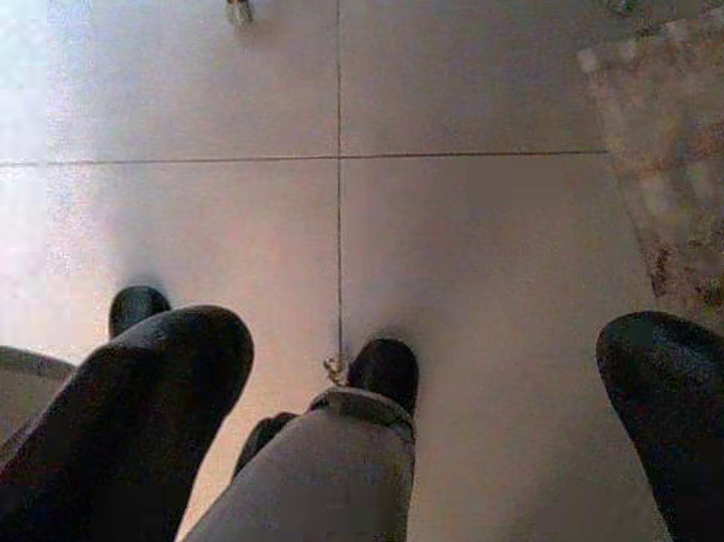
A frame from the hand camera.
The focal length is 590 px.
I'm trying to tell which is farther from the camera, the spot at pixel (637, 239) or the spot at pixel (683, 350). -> the spot at pixel (637, 239)
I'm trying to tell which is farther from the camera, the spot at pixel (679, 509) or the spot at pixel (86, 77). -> the spot at pixel (86, 77)
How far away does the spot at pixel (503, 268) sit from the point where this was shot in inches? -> 24.0 inches
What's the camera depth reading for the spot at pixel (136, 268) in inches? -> 24.6 inches
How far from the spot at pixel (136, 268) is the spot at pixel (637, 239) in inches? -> 20.8 inches
